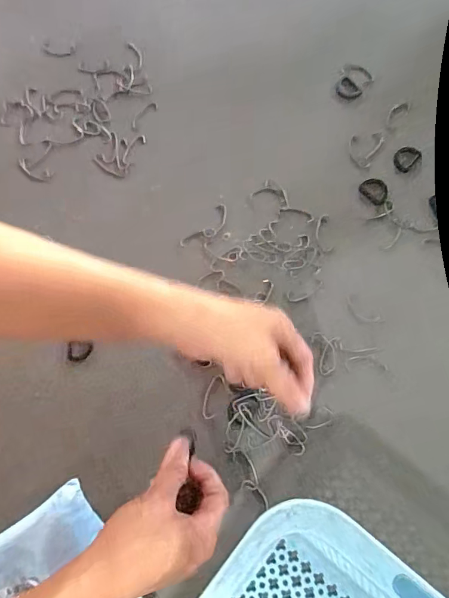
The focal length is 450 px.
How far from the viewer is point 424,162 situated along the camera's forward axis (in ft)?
1.538

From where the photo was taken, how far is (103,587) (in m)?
0.258

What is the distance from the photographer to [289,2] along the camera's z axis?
551mm

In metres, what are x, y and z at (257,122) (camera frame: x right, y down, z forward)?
(0.033, -0.181, 0.457)

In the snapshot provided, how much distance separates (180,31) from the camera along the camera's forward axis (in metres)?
0.528

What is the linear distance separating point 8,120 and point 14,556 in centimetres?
41.1

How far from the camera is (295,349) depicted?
0.344 metres

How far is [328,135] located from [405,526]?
37.9 centimetres

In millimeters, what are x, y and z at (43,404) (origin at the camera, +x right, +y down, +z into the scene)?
(-165, 96, 406)

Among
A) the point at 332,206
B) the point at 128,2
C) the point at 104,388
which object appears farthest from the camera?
the point at 128,2

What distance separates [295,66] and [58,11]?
0.280 metres

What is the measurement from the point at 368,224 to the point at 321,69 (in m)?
0.181

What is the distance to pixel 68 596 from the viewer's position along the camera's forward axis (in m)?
0.249

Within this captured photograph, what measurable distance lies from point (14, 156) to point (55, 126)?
53 millimetres

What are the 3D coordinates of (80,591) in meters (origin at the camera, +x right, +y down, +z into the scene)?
(-0.081, 0.165, 0.252)

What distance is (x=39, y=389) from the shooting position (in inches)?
16.12

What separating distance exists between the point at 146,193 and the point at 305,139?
0.173 meters

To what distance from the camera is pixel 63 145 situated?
467mm

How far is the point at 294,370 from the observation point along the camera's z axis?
0.341m

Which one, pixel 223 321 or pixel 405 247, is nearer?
pixel 223 321

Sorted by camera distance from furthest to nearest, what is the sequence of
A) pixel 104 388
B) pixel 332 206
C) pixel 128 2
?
pixel 128 2 > pixel 332 206 > pixel 104 388

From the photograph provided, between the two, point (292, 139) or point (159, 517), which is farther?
point (292, 139)
